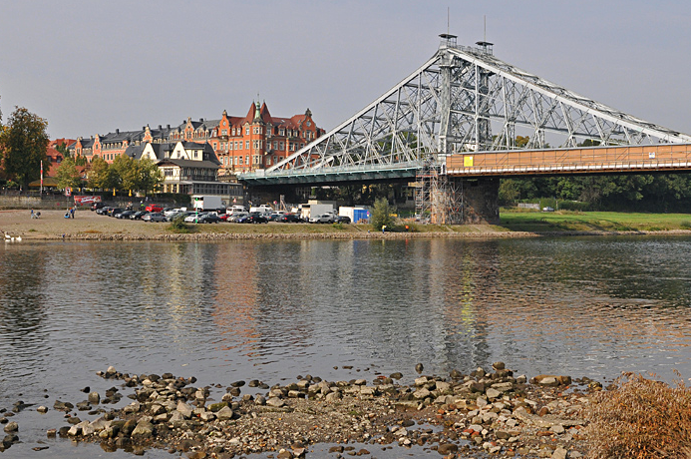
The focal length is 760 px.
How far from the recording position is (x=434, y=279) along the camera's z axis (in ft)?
189

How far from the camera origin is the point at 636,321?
39017 millimetres

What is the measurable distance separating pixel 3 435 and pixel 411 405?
1133cm

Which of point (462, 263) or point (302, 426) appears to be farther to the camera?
point (462, 263)

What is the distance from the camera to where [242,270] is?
61.5 meters

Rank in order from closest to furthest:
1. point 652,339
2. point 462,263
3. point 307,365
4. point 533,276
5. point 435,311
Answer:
point 307,365, point 652,339, point 435,311, point 533,276, point 462,263

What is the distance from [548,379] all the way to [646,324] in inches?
598

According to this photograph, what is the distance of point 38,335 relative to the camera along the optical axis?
33278mm

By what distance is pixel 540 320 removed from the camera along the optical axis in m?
38.9

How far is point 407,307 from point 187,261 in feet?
100

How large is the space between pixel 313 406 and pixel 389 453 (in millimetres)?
4040

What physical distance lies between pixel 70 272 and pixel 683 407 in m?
50.4

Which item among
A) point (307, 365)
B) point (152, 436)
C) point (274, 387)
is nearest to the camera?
point (152, 436)

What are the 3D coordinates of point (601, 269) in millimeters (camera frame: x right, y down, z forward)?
(22575, 3551, 67426)

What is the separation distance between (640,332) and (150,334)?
74.3 ft

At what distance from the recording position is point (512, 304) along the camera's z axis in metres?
44.8

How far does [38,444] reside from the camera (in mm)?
19377

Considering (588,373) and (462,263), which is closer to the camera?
(588,373)

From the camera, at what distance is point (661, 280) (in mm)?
58722

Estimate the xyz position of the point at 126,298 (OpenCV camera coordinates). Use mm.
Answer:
(-13023, 4115, 44691)

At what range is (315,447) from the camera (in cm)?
1926

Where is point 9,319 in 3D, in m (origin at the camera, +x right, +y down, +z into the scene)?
(-16.47, 4.43, 36.79)

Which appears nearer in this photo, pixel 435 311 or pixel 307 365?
pixel 307 365
